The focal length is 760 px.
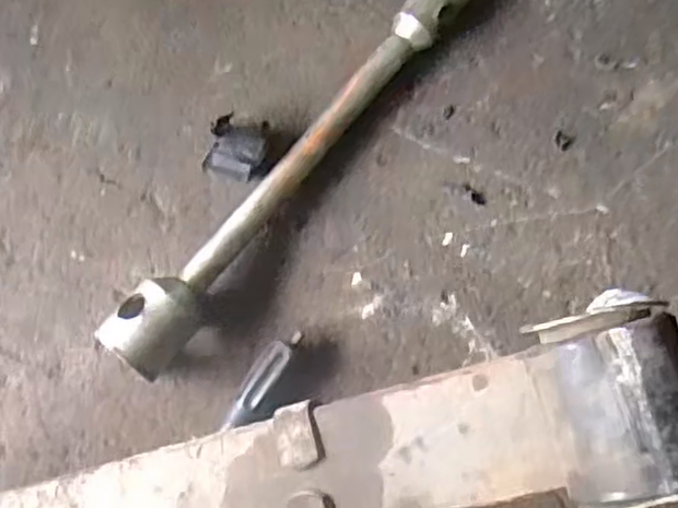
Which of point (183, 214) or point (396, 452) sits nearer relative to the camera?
point (396, 452)

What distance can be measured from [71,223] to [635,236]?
45.2 centimetres

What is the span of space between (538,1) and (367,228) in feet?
0.818

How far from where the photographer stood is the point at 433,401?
36.1 centimetres

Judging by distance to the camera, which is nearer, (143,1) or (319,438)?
(319,438)

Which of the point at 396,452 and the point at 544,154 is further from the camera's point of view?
the point at 544,154

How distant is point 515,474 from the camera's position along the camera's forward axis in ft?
1.123

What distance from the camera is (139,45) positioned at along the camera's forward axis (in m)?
0.624

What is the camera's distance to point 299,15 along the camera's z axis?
2.084 ft

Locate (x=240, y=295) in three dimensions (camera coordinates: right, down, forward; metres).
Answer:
(-0.077, 0.032, 0.587)

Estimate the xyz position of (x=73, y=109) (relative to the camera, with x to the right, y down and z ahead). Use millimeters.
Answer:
(-217, -118, 608)

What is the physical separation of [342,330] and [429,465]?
23.6 cm

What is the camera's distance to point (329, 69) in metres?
0.628

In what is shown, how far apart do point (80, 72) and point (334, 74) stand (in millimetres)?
210

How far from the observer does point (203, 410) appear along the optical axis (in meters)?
0.574

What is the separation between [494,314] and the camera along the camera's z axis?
59.5 cm

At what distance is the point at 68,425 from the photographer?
0.565m

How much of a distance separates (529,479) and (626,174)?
36.3cm

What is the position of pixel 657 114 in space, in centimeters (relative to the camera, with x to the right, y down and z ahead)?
(26.3, -11.6, 63.4)

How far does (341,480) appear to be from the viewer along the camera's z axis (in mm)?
372

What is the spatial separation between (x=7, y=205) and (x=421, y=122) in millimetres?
340
